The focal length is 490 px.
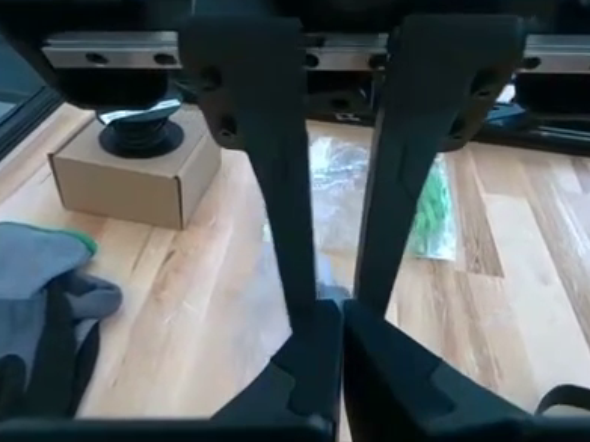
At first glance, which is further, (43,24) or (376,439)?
(43,24)

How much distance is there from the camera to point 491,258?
39.9 centimetres

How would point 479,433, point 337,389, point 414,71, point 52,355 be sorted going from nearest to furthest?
point 479,433 < point 337,389 < point 414,71 < point 52,355

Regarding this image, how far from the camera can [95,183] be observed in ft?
1.252

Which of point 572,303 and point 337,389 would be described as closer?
point 337,389

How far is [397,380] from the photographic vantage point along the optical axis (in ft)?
0.220

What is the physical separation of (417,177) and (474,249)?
320 millimetres

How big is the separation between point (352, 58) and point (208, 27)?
42 mm

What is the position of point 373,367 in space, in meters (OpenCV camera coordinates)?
(0.012, 0.022, 0.074)

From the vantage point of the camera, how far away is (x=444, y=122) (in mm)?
115

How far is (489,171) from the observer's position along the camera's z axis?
1.673 feet

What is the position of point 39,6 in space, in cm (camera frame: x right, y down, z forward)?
(-6.3, -5.3, 12.3)

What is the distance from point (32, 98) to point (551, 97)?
522 mm

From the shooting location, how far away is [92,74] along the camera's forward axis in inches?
5.92

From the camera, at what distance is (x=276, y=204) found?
11.4 cm

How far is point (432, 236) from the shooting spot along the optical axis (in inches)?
15.75

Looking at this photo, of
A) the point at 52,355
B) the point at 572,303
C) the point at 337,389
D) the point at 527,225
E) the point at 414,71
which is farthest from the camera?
the point at 527,225

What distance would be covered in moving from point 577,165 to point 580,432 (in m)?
0.583

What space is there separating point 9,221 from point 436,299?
0.337 m

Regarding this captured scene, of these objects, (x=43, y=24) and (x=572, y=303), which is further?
(x=572, y=303)

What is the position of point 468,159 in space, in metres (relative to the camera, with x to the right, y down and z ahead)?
(0.186, -0.066, 0.523)

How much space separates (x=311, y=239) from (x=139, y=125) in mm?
304

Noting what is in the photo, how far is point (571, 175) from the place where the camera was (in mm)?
515
